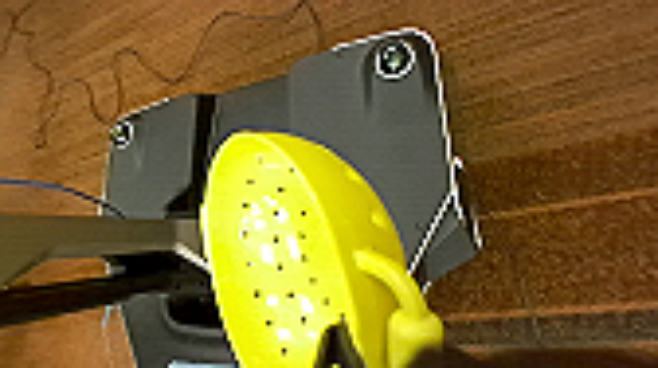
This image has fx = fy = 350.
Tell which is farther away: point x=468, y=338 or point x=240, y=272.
point x=468, y=338
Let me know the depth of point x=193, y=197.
60.4cm
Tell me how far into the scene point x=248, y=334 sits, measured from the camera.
20.5cm
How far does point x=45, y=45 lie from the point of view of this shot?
129.2cm
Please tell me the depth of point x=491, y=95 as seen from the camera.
68.1cm
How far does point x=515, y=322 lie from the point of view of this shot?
66.5cm
